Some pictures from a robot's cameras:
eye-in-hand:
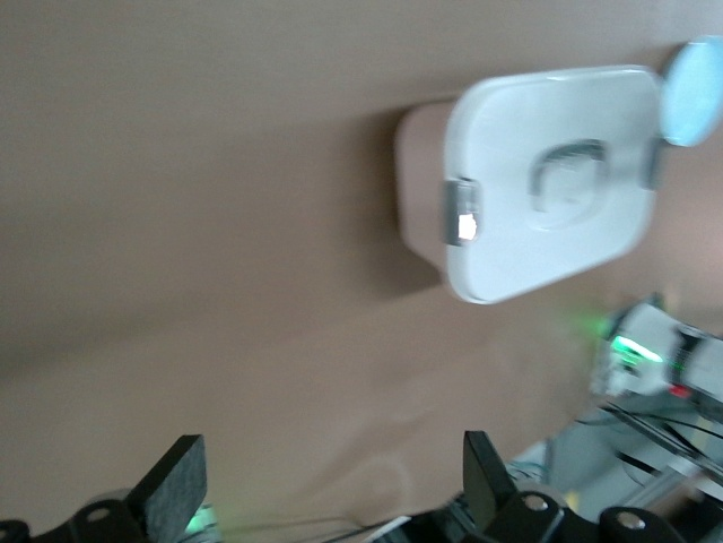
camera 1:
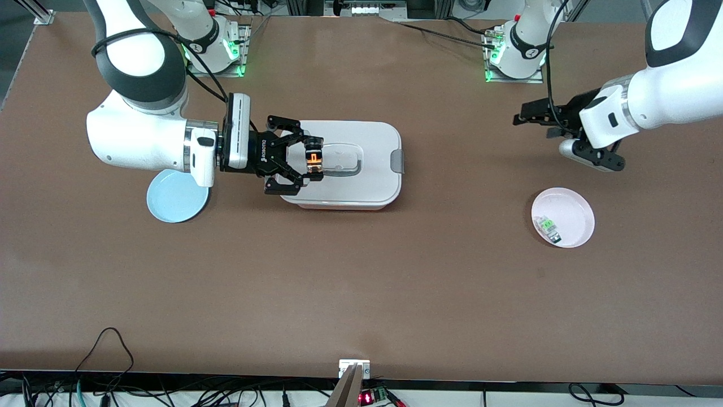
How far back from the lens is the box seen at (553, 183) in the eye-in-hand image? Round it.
19 inches.

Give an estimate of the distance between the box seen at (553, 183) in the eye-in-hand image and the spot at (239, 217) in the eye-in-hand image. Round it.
14 inches.

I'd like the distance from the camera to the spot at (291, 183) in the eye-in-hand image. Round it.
20 inches.

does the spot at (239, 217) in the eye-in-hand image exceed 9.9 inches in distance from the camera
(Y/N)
Y.

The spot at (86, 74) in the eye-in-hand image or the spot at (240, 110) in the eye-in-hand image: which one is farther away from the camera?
The spot at (240, 110) in the eye-in-hand image.

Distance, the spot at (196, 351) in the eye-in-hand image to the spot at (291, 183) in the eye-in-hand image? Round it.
9 inches.

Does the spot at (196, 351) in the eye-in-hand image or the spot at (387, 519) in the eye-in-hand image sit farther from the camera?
The spot at (387, 519) in the eye-in-hand image.

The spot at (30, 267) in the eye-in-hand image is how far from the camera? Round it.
16 inches.

